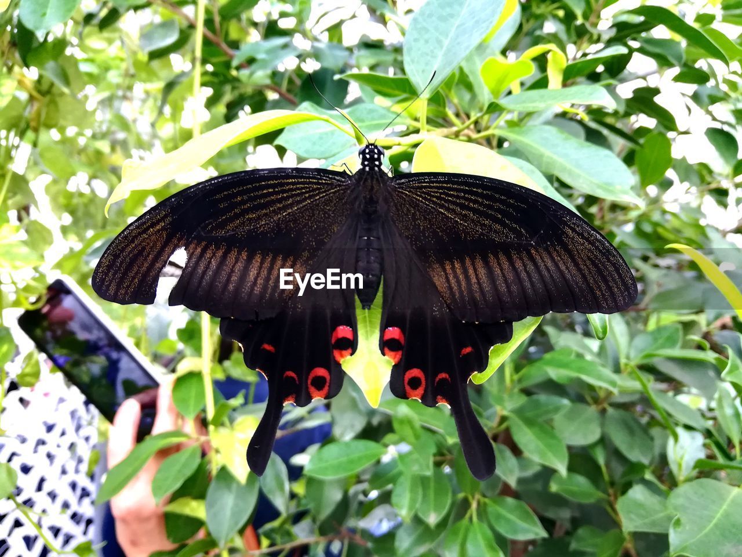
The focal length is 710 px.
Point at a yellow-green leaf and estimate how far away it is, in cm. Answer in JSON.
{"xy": [208, 150], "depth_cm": 13.3}
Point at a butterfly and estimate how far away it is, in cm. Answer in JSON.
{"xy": [370, 236], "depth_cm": 16.9}
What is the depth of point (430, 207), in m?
0.167
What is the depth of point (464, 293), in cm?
16.1
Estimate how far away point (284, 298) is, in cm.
16.8
